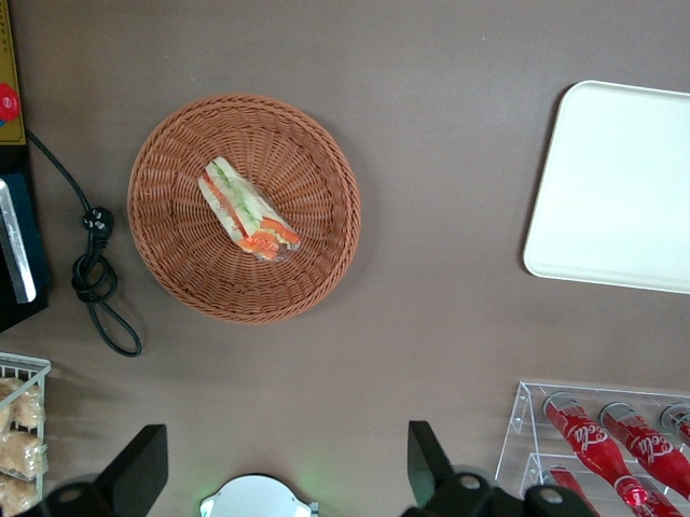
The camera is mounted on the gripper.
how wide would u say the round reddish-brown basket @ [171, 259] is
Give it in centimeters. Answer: 29.3 cm
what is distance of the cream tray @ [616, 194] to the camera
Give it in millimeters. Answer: 575 mm
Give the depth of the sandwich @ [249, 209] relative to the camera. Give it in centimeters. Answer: 47.3 cm
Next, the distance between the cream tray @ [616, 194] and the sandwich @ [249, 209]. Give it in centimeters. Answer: 49.4 cm
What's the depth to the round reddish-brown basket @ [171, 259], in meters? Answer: 0.561 m
